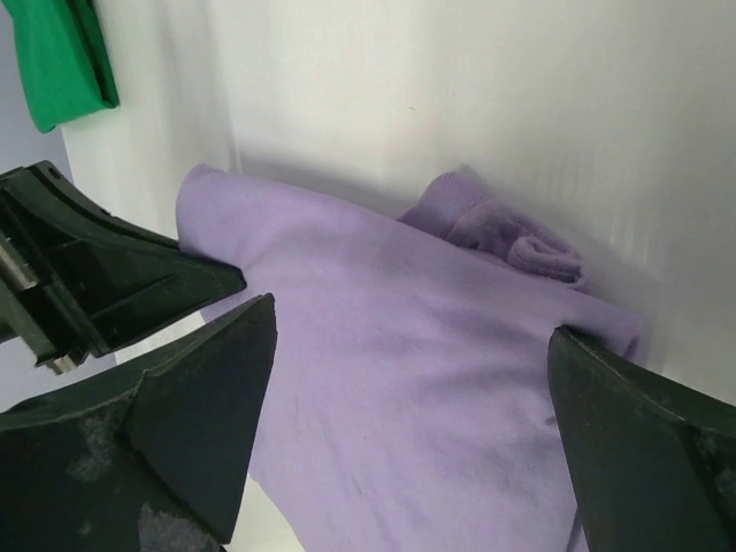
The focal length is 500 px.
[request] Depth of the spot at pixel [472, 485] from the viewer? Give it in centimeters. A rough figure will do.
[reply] Around 18 cm.
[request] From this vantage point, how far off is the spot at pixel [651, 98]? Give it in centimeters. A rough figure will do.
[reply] I'd say 12 cm.
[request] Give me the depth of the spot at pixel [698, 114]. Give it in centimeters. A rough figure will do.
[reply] Approximately 11 cm.
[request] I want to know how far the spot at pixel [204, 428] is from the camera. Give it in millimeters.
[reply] About 106 mm from the camera.
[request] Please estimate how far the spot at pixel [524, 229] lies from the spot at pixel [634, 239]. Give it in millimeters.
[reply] It's about 35 mm.
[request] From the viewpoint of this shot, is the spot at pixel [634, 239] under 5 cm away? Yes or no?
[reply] no
